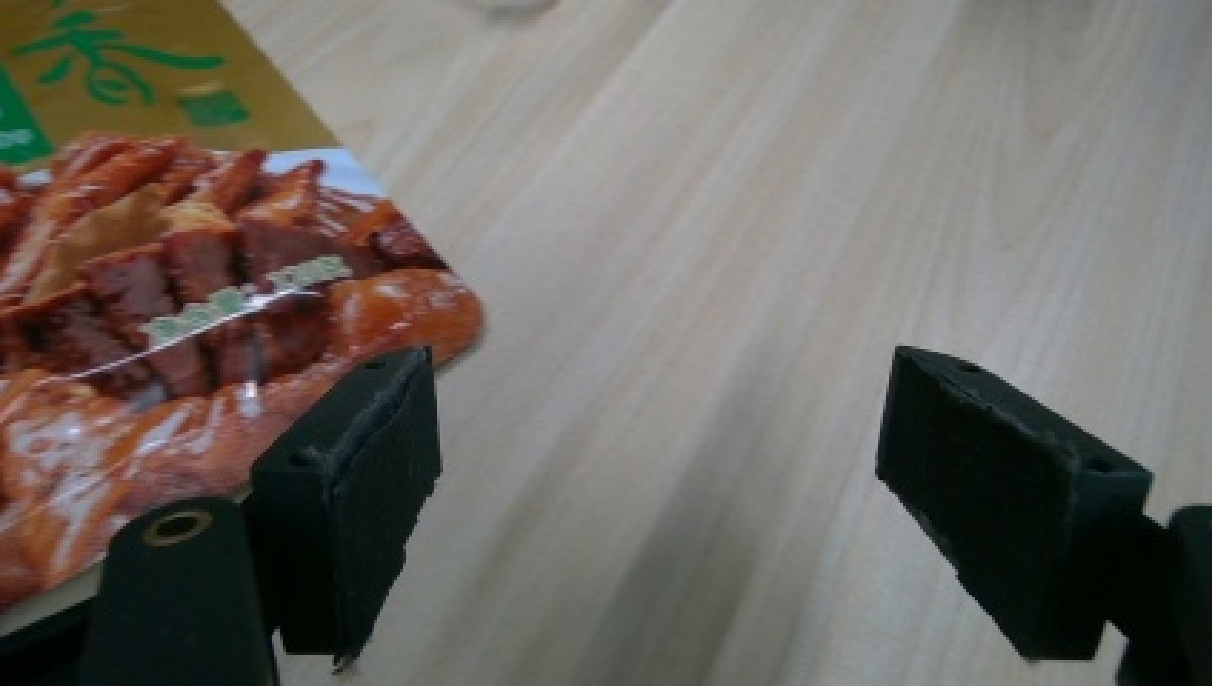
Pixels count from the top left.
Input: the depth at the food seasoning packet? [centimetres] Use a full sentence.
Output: The z-distance from the camera to the food seasoning packet is 14.0 cm.
